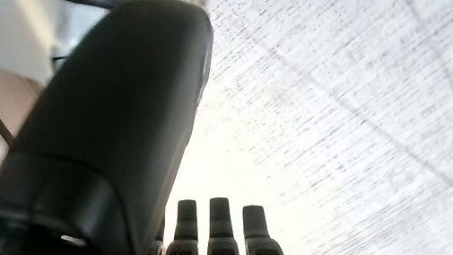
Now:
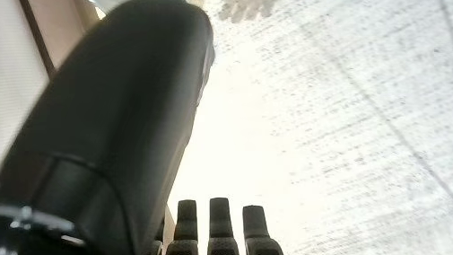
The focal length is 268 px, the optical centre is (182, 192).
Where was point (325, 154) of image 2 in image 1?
[308, 170]
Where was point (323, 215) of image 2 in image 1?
[321, 225]
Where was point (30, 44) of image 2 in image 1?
[7, 148]
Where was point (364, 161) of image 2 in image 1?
[345, 168]
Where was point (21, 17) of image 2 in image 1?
out of view
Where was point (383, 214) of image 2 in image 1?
[375, 211]
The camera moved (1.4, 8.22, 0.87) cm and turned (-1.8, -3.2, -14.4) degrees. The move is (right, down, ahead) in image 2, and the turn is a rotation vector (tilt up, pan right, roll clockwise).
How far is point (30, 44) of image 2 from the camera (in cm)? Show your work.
Same point in image 1: (7, 148)
Lens distortion: small
Without the rotation = (7, 148) rotated by (1.8, 3.2, 14.4) degrees = (43, 102)
Shift in y = 102 - 44 = 58 px
Pixels from centre = 102 - 192 = -90 px
Depth = (focal length · move down - pixels from centre · move ahead) / shift = (268 · 8.22 - (-90) · 0.87) / 58 = (2202.96 - (-78.3)) / 58 = 2281.26 / 58 = 39.3 cm
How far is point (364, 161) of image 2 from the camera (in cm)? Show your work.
Same point in image 1: (345, 168)
Lens distortion: small
Without the rotation = (345, 168) rotated by (1.8, 3.2, 14.4) degrees = (368, 203)
Shift in y = 203 - 161 = 42 px
Pixels from centre = 203 - 192 = 11 px
Depth = (focal length · move down - pixels from centre · move ahead) / shift = (268 · 8.22 - 11 · 0.87) / 42 = (2202.96 - 9.57) / 42 = 2193.39 / 42 = 52.2 cm
